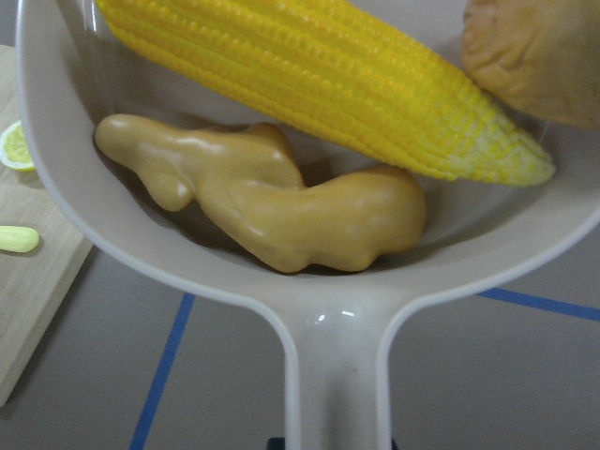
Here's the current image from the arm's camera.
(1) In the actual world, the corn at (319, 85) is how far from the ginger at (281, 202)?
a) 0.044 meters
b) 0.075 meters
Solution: a
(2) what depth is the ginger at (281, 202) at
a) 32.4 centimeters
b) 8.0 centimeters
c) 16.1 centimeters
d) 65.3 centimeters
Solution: c
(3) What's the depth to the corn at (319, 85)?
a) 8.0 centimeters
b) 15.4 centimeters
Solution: b
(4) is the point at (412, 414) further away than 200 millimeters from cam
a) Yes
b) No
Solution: a
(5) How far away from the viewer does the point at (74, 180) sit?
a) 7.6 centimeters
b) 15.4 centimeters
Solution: b
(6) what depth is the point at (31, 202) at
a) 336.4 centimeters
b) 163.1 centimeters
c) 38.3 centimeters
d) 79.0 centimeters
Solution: c
